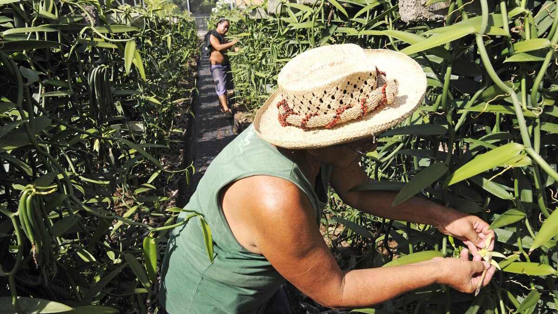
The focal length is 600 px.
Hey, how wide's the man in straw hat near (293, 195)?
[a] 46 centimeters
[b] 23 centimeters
[a]

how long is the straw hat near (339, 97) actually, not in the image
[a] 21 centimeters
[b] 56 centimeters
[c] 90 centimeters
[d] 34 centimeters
[d]

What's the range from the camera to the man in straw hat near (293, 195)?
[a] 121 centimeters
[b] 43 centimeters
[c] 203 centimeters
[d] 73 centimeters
[a]

